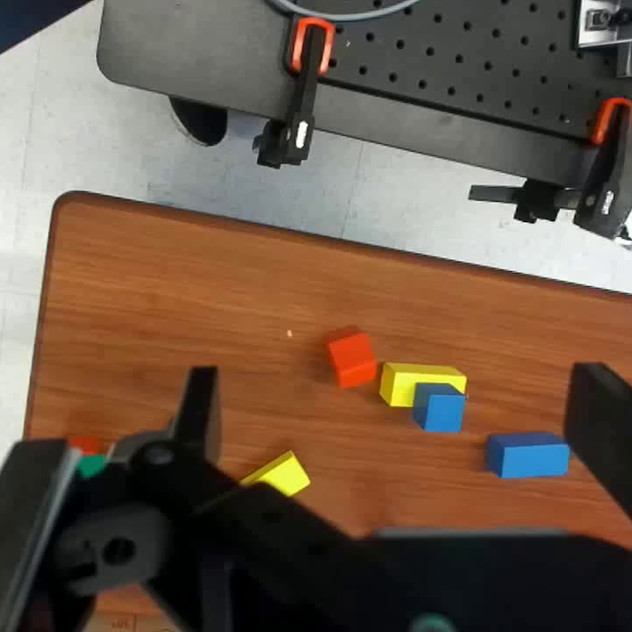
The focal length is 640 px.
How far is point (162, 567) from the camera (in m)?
0.116
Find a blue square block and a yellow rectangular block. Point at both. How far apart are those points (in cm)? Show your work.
Blue square block: pixel (527, 455), depth ≈ 55.0 cm
Yellow rectangular block: pixel (402, 374), depth ≈ 51.9 cm
Offset across the image ≈ 13.3 cm
Depth offset = 55.0 - 51.9 = 3.1 cm
Total distance = √(offset across the image² + depth offset²) = √(13.3² + 3.1²) = 13.7 cm
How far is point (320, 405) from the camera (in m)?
0.540
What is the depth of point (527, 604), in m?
0.085
